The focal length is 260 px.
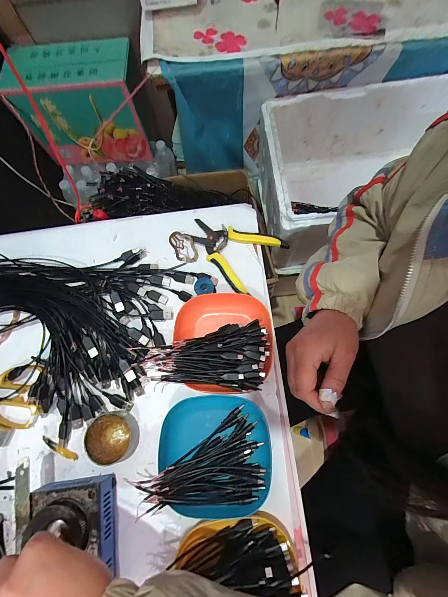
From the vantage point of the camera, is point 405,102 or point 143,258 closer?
point 143,258

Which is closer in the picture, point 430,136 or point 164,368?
point 430,136

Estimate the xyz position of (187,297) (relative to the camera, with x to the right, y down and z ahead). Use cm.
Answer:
(-5.7, -0.1, 42.1)

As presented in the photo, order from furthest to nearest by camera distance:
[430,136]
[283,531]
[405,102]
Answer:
[405,102] > [283,531] > [430,136]

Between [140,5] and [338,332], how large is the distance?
2.571ft

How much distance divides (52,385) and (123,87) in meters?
0.677

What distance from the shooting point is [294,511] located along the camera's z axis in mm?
327

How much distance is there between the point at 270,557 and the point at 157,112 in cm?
115.9

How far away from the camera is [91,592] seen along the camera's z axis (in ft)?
0.699

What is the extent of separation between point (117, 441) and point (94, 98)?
30.75 inches

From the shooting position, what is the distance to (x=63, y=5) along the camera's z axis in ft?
2.081

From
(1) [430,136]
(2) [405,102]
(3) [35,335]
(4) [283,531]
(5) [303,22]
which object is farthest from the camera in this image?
(2) [405,102]

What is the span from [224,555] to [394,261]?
1.257ft

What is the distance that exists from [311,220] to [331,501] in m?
0.486

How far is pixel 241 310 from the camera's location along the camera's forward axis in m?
0.400

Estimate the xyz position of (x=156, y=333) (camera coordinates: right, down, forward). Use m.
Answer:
(-0.104, 0.055, 0.409)

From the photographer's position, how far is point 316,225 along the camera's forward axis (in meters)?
0.537

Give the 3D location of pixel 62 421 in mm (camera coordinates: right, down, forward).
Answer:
(-231, 178, 379)

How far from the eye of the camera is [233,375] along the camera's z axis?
1.134 feet

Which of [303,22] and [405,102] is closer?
[303,22]

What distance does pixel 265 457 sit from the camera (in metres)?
0.335

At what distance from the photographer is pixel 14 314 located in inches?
17.20

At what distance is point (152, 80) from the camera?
0.543 meters
